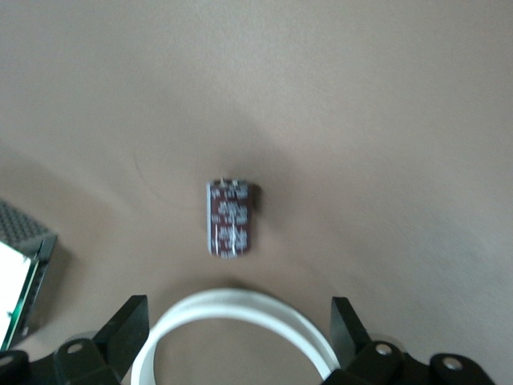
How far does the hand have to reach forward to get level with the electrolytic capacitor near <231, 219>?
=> 3.3 cm
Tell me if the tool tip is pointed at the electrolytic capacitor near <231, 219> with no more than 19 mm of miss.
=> Nope
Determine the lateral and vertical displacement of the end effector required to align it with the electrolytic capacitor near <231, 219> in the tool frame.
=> Left by 0.7 cm, up by 4.5 cm
